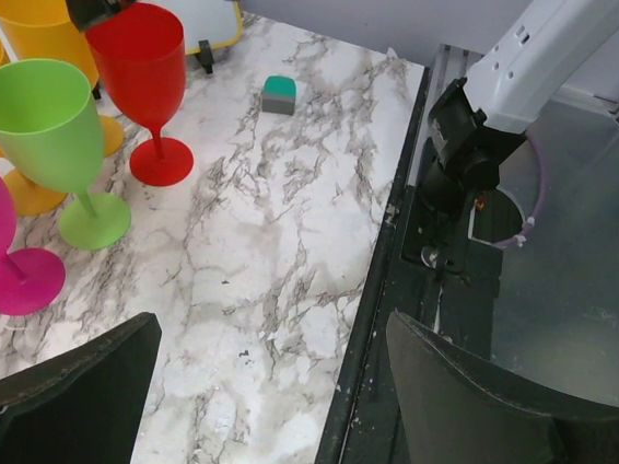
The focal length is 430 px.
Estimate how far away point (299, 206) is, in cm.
50.5
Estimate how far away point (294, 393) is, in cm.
40.1
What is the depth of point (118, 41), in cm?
39.8
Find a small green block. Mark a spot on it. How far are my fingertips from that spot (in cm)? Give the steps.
Where the fingertips would meet: at (272, 322), depth ≈ 14.9 cm
Small green block: at (279, 92), depth ≈ 56.4 cm
Forward = object depth − fingertip depth = 56.4 − 14.9 = 41.5 cm
Right of the fingertips ≈ -1.0 cm
Down from the fingertips ≈ -25.0 cm
Total distance = √(forward² + right² + down²) = √(41.5² + (-1.0)² + (-25.0)²) = 48.5 cm
